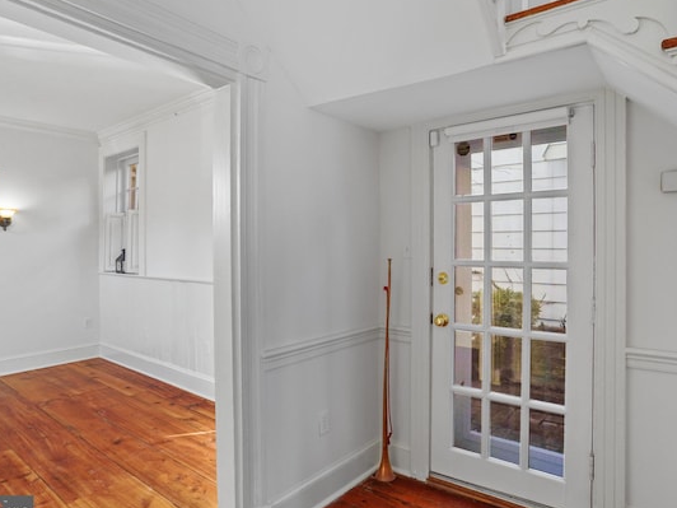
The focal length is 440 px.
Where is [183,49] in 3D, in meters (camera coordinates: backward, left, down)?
(-1.72, 0.60, -0.79)

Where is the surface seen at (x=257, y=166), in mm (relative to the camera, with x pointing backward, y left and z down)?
(-2020, 367, -400)

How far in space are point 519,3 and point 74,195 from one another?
506 centimetres

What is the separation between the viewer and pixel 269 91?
6.86 ft

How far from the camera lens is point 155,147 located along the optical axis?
176 inches

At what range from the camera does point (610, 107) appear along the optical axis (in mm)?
2007

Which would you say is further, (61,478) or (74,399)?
(74,399)

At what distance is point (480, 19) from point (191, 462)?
288 cm

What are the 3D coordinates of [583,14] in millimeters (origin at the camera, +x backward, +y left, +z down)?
(-1479, -839, -819)

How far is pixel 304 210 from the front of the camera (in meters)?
2.28

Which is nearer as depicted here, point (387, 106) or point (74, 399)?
point (387, 106)

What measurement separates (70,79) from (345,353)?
3.08 m

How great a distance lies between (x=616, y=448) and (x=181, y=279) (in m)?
3.58

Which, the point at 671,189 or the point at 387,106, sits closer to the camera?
the point at 671,189

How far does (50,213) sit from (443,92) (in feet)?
15.7

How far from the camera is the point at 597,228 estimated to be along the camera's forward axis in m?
2.06

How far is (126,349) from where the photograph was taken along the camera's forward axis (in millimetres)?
4905

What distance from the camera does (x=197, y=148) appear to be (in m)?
3.99

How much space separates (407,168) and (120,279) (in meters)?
3.78

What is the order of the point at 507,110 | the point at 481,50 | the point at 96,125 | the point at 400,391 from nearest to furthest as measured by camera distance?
the point at 481,50 → the point at 507,110 → the point at 400,391 → the point at 96,125

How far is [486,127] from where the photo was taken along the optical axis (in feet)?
7.72

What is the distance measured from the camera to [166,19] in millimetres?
1668

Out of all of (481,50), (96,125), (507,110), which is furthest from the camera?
(96,125)
